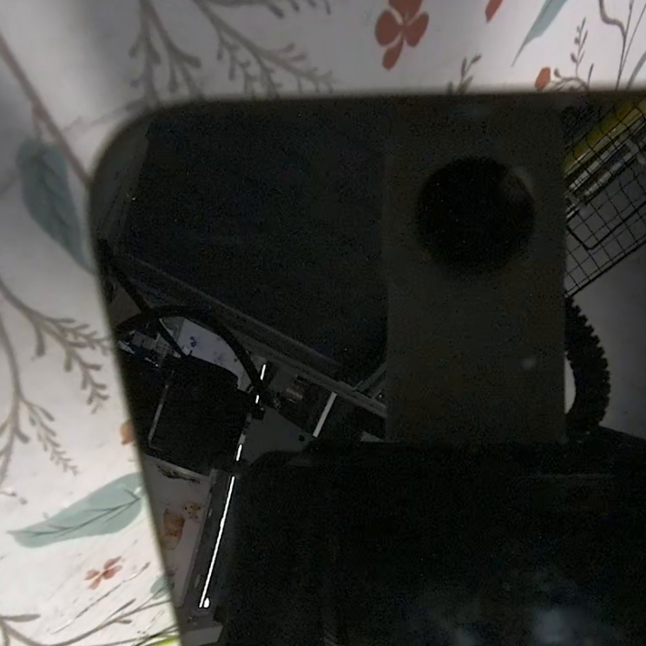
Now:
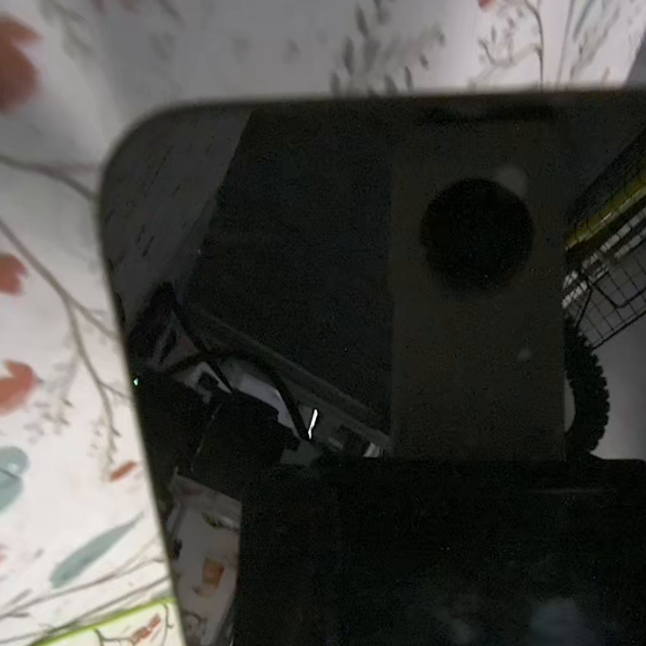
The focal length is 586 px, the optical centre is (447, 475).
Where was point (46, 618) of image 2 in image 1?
[143, 626]
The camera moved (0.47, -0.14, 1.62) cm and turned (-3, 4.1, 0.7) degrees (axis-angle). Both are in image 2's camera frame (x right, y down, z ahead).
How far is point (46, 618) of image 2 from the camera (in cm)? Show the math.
Same point in image 1: (143, 626)
Lens distortion: small, but non-square pixels can throw off triangulation
Estimated depth ≈ 17.8 cm
